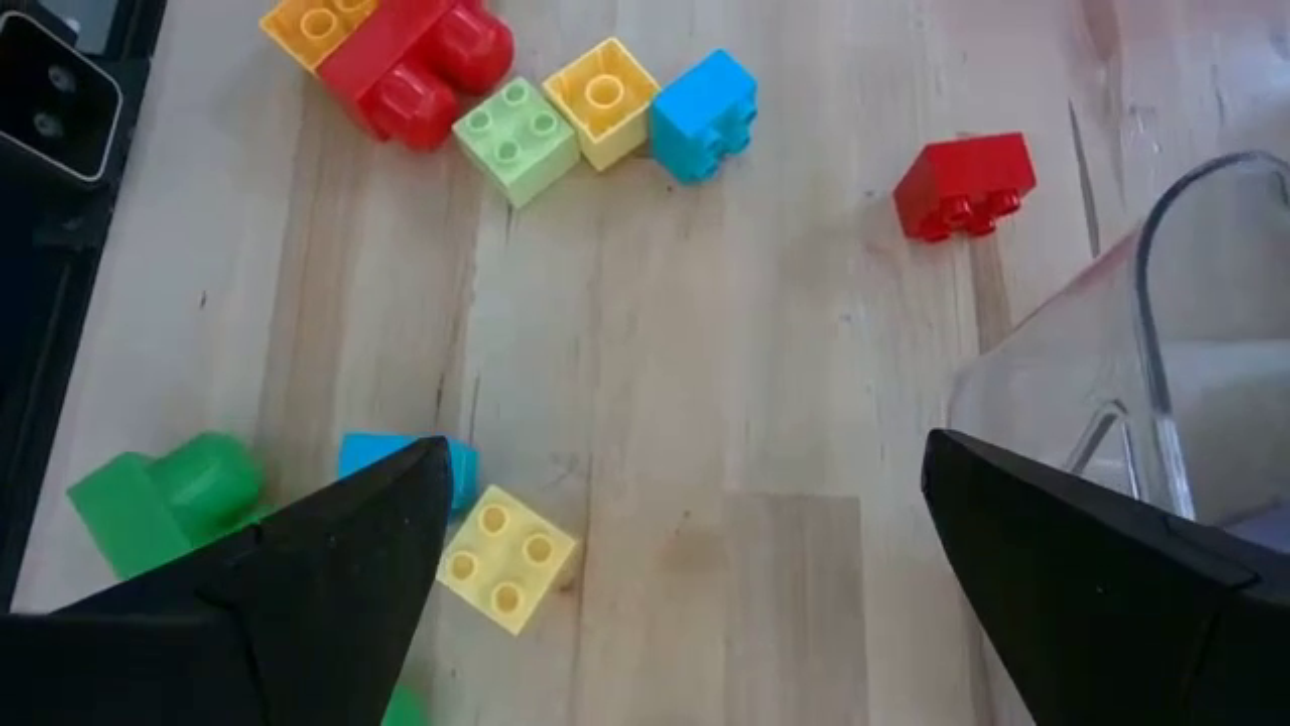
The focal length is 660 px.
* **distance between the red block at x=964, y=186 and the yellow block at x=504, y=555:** 181 mm
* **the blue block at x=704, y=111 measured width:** 44 mm
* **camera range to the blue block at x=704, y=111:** 215 mm
